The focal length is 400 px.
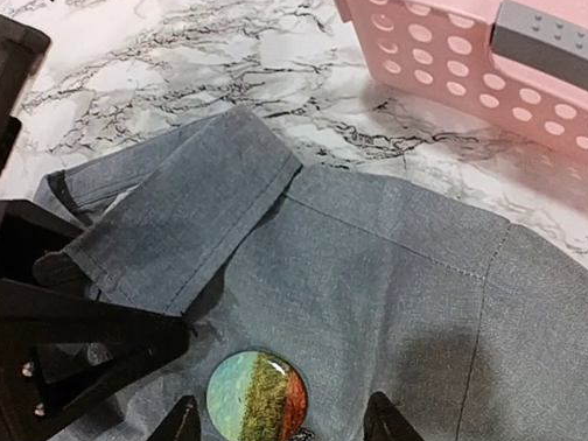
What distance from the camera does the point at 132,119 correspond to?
22.8 centimetres

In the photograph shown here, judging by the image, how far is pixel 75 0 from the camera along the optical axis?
0.301 m

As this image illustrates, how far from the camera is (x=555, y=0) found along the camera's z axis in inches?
6.43

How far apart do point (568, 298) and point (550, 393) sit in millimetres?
38

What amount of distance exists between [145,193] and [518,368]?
163 mm

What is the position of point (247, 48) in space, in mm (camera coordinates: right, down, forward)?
(-26, -99, 215)

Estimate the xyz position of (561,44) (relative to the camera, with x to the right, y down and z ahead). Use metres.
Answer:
(0.070, -0.044, 0.080)

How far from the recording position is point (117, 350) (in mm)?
134

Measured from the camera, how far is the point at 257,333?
0.166 metres

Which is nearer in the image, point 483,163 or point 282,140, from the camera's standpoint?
point 483,163

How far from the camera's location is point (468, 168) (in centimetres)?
16.3

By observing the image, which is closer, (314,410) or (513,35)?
(513,35)

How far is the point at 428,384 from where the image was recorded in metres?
0.141

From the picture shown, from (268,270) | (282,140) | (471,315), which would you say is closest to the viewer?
(471,315)

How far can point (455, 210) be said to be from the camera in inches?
6.18

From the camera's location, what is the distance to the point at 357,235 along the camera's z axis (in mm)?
165

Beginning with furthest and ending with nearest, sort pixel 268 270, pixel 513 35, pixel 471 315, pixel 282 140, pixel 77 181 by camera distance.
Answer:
pixel 77 181, pixel 282 140, pixel 268 270, pixel 471 315, pixel 513 35

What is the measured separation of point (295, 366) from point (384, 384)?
0.122 feet

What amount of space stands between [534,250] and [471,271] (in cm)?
2.8

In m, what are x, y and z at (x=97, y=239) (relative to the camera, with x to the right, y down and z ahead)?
(-0.077, 0.008, 0.144)

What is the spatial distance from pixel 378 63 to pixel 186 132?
0.110 metres

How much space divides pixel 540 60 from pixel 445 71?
2.15 inches

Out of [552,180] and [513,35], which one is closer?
[513,35]
